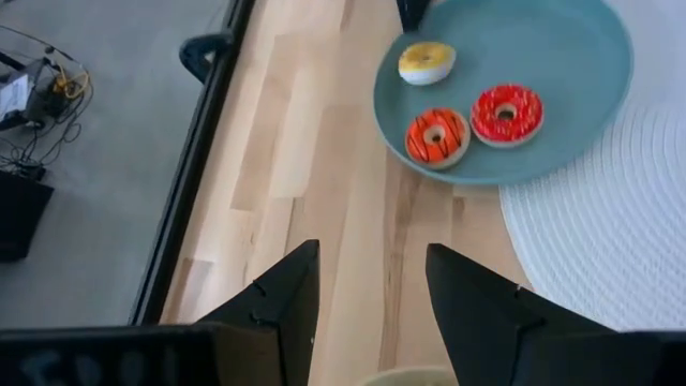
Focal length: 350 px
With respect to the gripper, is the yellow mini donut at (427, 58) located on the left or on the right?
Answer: Right.
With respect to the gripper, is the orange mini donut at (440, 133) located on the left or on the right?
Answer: Right.
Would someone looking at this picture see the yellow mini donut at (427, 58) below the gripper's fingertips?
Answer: No.
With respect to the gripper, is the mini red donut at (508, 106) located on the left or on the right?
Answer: Right.
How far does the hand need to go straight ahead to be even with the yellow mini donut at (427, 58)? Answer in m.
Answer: ~0.218 m.
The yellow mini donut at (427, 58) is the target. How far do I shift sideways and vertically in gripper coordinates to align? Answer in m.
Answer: Right 0.058 m, then up 0.065 m.
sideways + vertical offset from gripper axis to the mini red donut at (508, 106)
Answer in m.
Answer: Right 0.111 m, then up 0.030 m.
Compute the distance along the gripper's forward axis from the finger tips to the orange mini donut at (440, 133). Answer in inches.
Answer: ~6.8 in.
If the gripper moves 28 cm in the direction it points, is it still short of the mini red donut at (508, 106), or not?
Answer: No.
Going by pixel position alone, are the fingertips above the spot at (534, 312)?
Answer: Yes.
